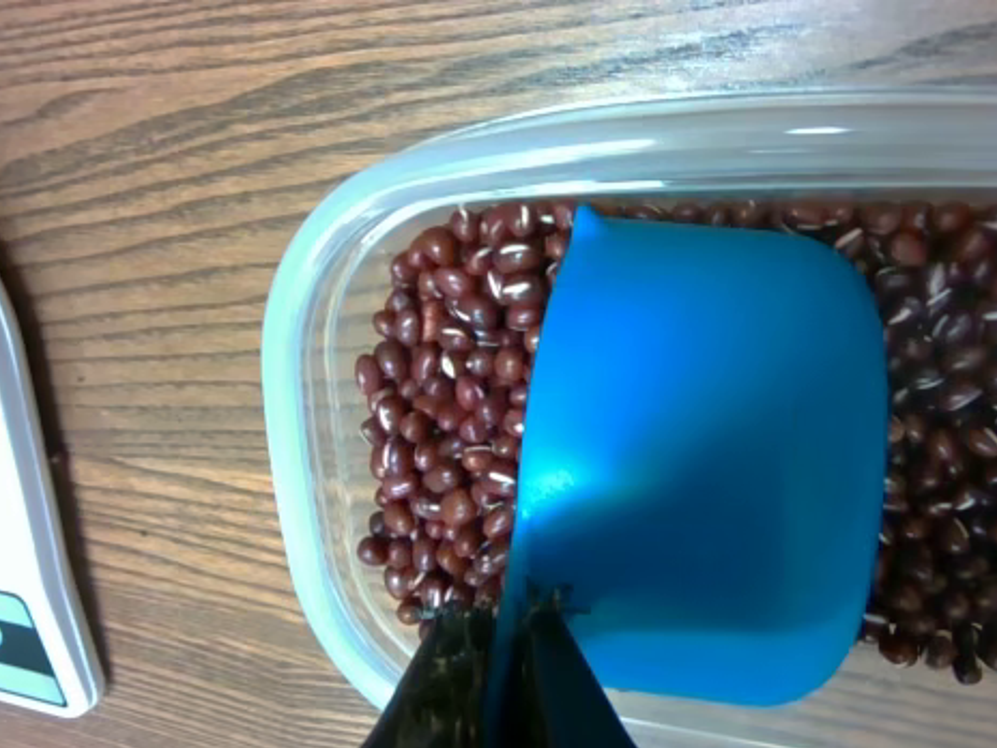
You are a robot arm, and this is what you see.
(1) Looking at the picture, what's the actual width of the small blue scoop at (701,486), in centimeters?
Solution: 5.1 cm.
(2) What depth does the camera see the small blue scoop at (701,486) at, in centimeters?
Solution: 9.3 cm.
